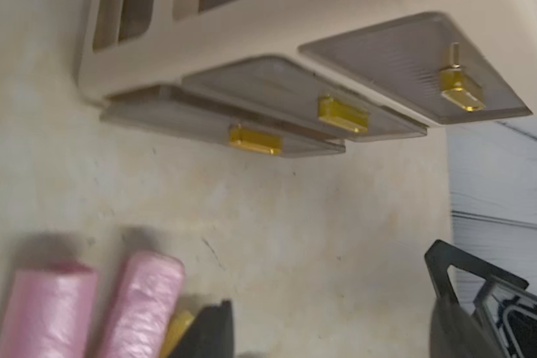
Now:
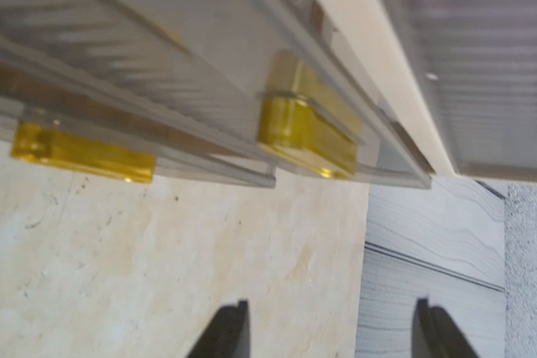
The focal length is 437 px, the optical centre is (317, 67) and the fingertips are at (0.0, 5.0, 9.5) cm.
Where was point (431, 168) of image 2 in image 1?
[423, 124]
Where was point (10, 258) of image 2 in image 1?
[222, 203]
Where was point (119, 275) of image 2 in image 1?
[271, 216]
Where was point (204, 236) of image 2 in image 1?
[315, 197]
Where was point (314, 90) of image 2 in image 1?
[336, 95]
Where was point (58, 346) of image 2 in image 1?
[249, 250]
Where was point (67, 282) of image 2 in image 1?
[247, 217]
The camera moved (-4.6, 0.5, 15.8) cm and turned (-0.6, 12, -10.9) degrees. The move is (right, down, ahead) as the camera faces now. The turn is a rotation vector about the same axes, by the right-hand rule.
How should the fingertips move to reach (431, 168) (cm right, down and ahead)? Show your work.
In image 1: (423, 124)
Lens distortion: small
Without the rotation = (423, 124) rotated by (0.6, -12, 10.9) degrees = (318, 128)
Disparity in x = 318 - 431 = -113 px
Pixels from centre = 318 - 317 = 1 px
Depth = (focal length * move right - pixels from centre * move ahead) / disparity = (437 * (-4.6) - 1 * 15.8) / (-113) = (-2010.2 - 15.8) / (-113) = -2026 / (-113) = 17.9 cm
Right of the camera: about 4.7 cm
Down from the camera: about 3.9 cm
From the fingertips = (right, down, depth) - fingertips = (4.7, 3.9, 17.9) - (0.0, 5.0, 9.5) = (4.7, -1.1, 8.4) cm
If I closed now, would that point be between the fingertips? no
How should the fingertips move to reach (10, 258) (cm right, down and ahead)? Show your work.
In image 1: (222, 203)
Lens distortion: small
Without the rotation = (222, 203) rotated by (0.6, -12, 10.9) degrees = (95, 177)
Disparity in x = 95 - 10 = 85 px
Pixels from centre = 95 - 317 = -222 px
Depth = (focal length * move right - pixels from centre * move ahead) / disparity = (437 * (-4.6) - (-222) * 15.8) / 85 = (-2010.2 - (-3507.6)) / 85 = 1497.4 / 85 = 17.6 cm
Right of the camera: about -12.4 cm
Down from the camera: about 7.2 cm
From the fingertips = (right, down, depth) - fingertips = (-12.4, 7.2, 17.6) - (0.0, 5.0, 9.5) = (-12.4, 2.2, 8.1) cm
If I closed now, would that point be between the fingertips? no
